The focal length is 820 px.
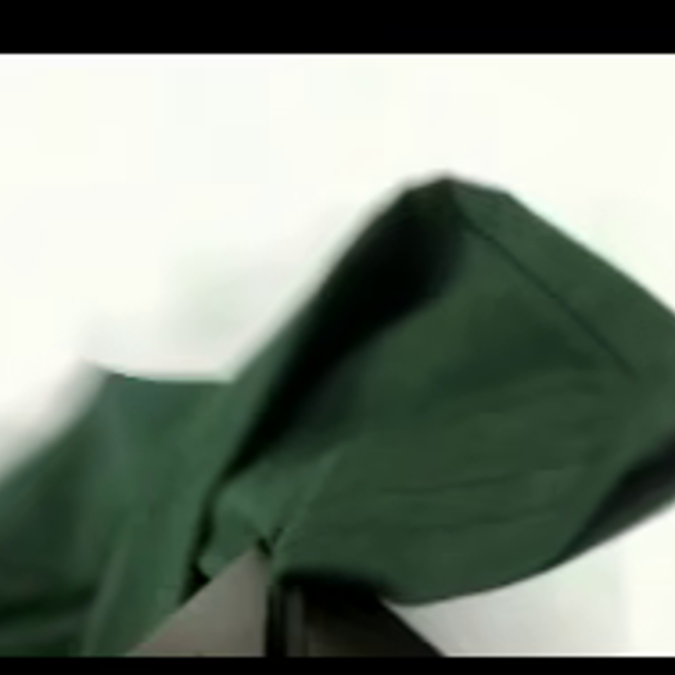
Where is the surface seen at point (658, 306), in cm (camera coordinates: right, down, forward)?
(10.1, -0.9, 26.9)

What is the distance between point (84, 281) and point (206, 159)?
0.321ft

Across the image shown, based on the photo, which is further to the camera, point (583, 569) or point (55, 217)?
point (55, 217)

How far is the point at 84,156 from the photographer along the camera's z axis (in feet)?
1.32

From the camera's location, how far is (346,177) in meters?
0.33

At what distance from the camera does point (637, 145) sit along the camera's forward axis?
0.891ft

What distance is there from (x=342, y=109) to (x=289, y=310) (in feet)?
0.27

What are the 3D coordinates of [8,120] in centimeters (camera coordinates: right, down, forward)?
(-17.1, -11.3, 42.6)

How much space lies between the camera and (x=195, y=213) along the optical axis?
1.206ft

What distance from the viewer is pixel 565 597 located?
0.960ft

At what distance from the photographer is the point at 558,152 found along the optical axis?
283 mm

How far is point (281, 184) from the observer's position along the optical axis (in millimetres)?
342

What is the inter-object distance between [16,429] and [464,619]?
263 mm

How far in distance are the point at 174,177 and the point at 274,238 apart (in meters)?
0.06

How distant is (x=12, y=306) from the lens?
1.436 feet

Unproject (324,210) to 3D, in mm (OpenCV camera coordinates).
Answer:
(-5, -50, 332)

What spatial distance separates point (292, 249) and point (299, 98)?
0.06 m

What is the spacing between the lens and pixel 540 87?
0.941ft

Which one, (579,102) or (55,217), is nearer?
(579,102)

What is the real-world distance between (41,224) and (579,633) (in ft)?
1.04
